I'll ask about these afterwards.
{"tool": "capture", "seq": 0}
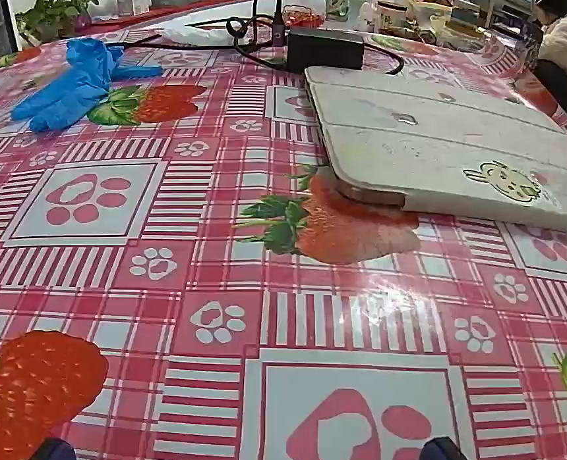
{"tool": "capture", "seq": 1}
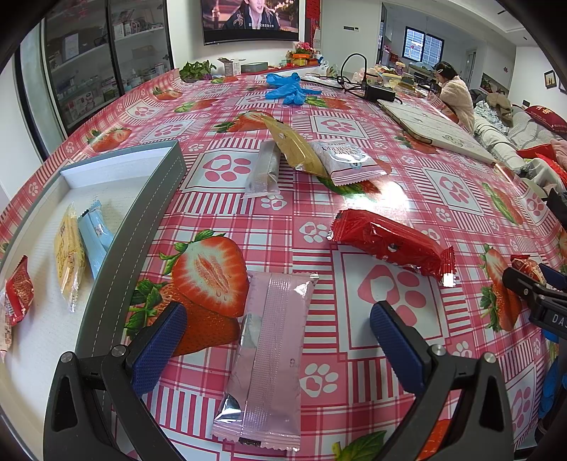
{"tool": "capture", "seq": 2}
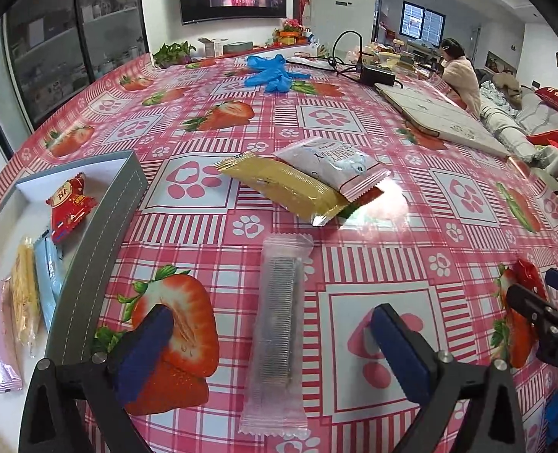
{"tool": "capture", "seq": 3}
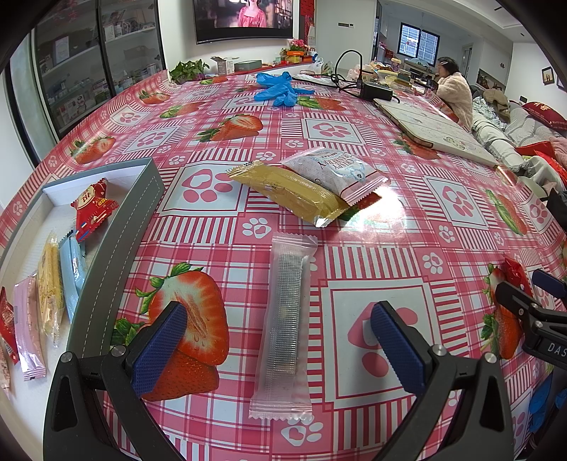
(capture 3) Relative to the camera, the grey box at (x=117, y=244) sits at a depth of 11 centimeters.
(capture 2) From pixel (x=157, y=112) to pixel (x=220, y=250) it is 27 centimeters.
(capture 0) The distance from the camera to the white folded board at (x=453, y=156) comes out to 28 centimeters.
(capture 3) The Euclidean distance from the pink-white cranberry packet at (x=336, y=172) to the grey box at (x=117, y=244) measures 16 centimeters.
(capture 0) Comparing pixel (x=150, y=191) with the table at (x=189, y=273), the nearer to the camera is the table at (x=189, y=273).
